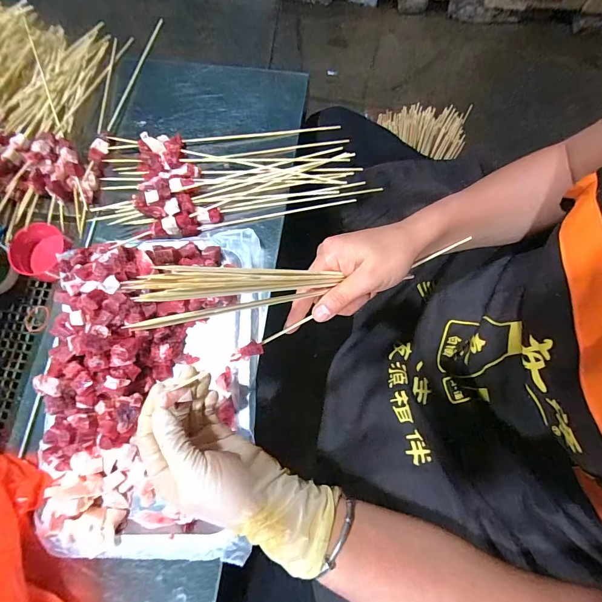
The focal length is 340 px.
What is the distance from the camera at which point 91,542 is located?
0.314 metres

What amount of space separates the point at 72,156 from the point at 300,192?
0.912ft

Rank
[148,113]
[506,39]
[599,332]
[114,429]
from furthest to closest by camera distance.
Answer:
[506,39] → [148,113] → [114,429] → [599,332]

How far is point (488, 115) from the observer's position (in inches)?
51.33

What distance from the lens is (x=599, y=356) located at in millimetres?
210

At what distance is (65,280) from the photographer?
0.377 metres

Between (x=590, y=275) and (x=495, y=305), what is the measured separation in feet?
0.490

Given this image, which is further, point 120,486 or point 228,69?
point 228,69

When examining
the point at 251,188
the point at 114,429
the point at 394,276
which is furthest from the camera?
the point at 251,188

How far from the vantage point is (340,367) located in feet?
1.722

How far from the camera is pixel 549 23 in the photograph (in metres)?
1.119

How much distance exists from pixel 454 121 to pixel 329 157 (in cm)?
37.7

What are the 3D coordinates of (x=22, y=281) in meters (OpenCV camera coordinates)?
(-0.345, -0.024, 0.423)

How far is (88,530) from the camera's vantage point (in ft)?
1.047

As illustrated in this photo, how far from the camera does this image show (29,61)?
0.457 m

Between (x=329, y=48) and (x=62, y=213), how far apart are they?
4.206 feet

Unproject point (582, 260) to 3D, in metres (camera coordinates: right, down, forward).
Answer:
(0.198, -0.028, 0.241)

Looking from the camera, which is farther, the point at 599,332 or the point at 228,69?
the point at 228,69

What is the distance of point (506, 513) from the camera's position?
34.4 centimetres

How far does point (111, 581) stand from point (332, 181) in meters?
0.479

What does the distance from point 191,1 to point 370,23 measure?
656mm

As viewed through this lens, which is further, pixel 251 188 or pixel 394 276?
pixel 251 188

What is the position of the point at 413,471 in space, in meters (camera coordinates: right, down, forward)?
(0.130, 0.196, 0.393)
